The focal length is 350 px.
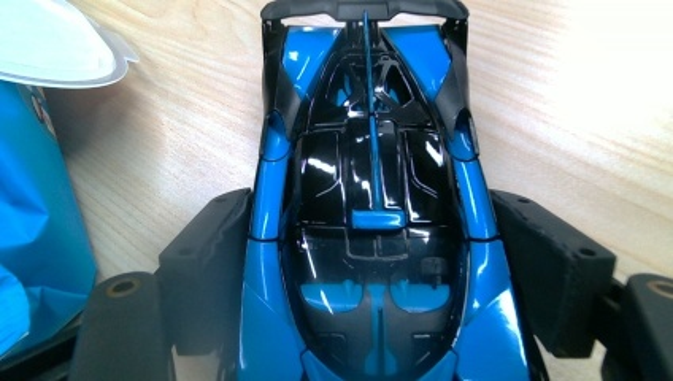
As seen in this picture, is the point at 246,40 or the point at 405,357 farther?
the point at 246,40

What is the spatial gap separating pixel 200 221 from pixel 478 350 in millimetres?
62

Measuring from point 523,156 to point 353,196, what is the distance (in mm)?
80

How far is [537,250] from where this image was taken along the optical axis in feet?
0.233

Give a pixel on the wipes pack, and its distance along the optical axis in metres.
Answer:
(32, 221), 0.082 metres

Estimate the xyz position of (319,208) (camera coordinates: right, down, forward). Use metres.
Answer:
(-0.004, 0.004, 0.078)

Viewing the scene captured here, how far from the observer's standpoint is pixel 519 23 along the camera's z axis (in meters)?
0.159

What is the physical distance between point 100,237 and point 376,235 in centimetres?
9.3

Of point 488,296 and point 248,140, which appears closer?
point 488,296

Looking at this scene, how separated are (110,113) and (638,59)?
0.221 m

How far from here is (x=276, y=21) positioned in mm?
93

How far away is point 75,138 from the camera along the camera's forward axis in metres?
0.131

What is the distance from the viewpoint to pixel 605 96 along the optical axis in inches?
5.37

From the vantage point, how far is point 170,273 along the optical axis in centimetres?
6.2

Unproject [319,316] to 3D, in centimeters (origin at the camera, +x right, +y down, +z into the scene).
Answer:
(-0.3, 2.6, 7.1)

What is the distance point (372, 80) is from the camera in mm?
85

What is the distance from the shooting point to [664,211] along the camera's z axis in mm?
112
